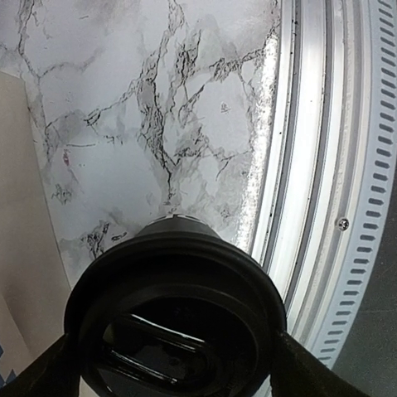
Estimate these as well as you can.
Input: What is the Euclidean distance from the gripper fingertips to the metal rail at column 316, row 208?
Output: 16.3 centimetres.
